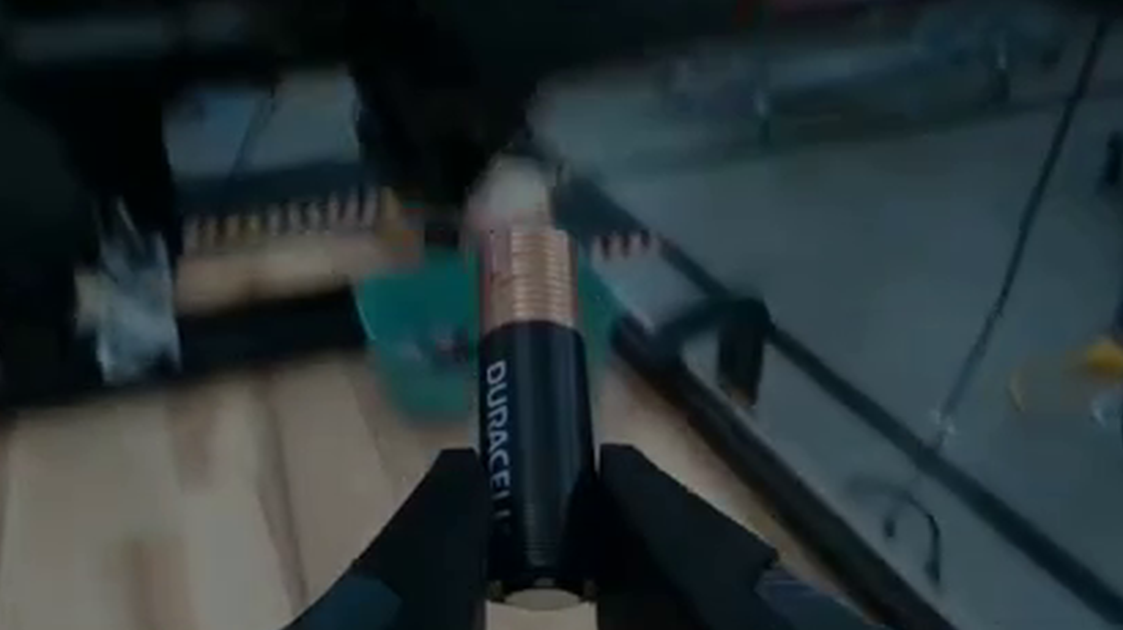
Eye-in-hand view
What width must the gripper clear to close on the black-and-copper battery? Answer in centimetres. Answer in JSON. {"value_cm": 1.3}
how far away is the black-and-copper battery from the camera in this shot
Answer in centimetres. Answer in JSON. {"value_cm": 10.3}
